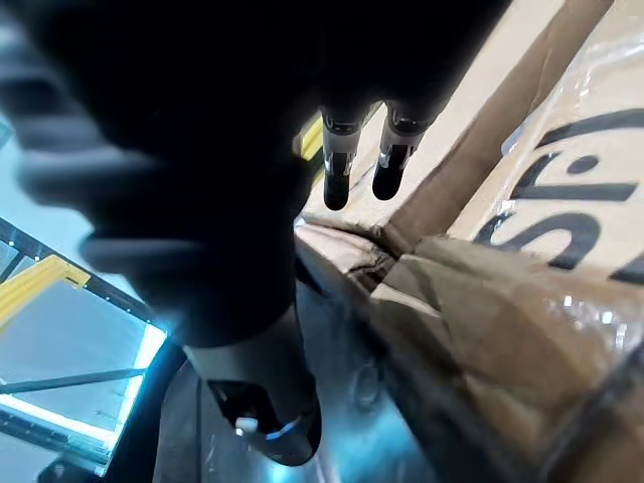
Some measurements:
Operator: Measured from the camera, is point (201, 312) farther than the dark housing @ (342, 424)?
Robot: Nope
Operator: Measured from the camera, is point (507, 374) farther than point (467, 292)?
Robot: Nope
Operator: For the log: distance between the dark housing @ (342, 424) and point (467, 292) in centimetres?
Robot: 7.3 cm
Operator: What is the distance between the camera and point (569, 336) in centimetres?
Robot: 9.3 cm
